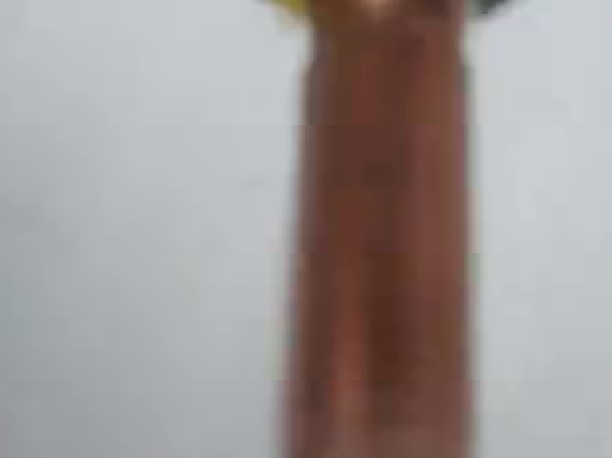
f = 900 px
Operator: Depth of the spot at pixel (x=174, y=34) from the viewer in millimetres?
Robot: 188 mm
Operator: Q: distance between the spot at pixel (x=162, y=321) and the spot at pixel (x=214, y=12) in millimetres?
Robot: 75 mm
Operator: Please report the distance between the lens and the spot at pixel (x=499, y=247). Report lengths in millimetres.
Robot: 206 mm
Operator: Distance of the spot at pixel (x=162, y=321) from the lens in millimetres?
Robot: 219 mm
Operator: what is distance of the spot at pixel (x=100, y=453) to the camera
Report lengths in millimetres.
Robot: 237 mm
